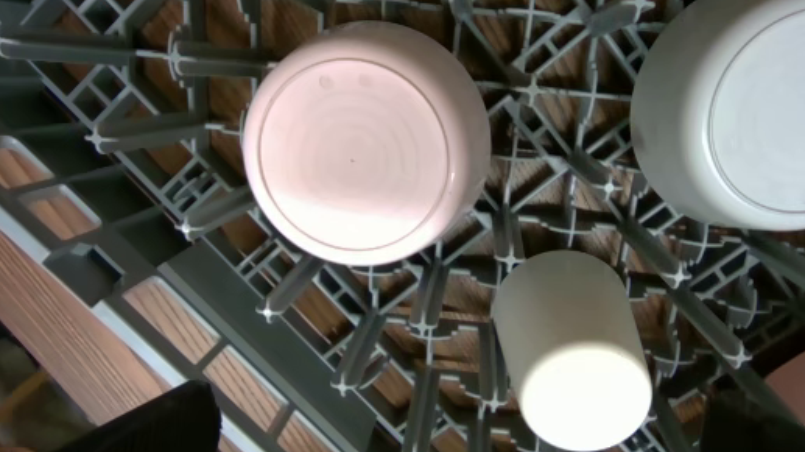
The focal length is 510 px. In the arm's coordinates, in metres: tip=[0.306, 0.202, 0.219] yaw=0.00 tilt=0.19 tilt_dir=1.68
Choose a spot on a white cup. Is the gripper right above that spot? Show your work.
White cup: at (565, 329)
Where the gripper would land: (467, 219)
Gap right in the picture: about 0.043 m
Gap up in the picture: about -0.040 m
Picture right, in the arm's axes = (cos(yaw), sin(yaw)) = (cos(0.00), sin(0.00)) = (1.000, 0.000)
Picture up, in the arm's axes = (-sin(yaw), cos(yaw)) = (0.000, 1.000)
Move = gap right * picture right + gap up * picture up = 0.043 * (1.000, 0.000) + (-0.040) * (0.000, 1.000) = (0.043, -0.040) m
Target = tip + move = (0.306, 0.202) + (0.043, -0.040) = (0.349, 0.162) m
Length of the move = sqrt(0.043^2 + (-0.040)^2) = 0.059 m
Lined up (within 0.02 m)? 0.059 >= 0.02, so no
